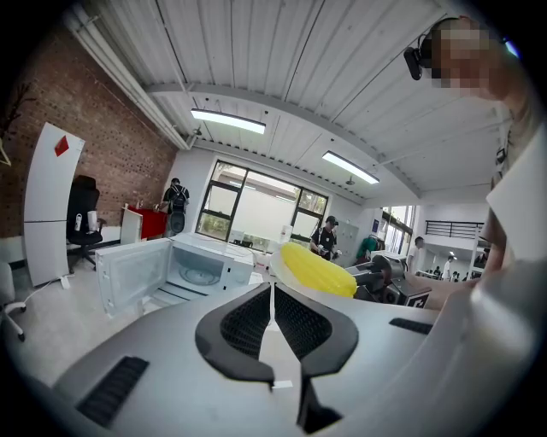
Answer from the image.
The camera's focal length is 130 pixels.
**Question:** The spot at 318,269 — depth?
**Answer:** about 0.18 meters

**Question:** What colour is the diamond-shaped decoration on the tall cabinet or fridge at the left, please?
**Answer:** It is red.

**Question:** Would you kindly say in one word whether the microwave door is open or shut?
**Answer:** Open

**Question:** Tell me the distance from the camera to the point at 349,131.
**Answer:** about 1.56 meters

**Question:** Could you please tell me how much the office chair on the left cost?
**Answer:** Sorry, the photo can't show its price.

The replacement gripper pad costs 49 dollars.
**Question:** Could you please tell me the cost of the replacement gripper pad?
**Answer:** It costs 49 dollars.

